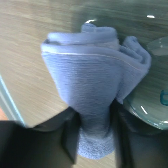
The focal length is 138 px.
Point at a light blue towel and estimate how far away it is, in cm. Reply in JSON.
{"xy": [93, 87], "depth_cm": 10.1}
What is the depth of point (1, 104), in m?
0.36
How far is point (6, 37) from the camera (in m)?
0.21
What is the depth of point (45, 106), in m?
0.25
